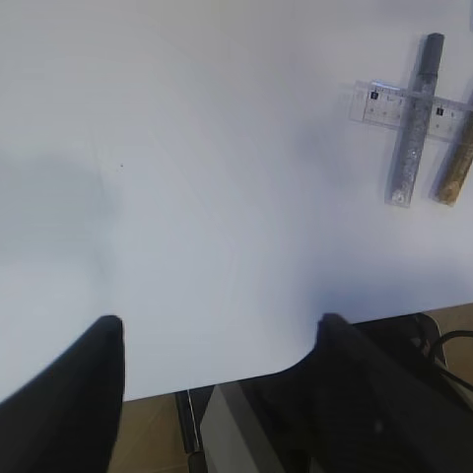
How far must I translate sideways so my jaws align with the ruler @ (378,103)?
right: 0.119 metres
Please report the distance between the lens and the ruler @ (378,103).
0.358 metres
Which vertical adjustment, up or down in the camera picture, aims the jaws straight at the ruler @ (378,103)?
up
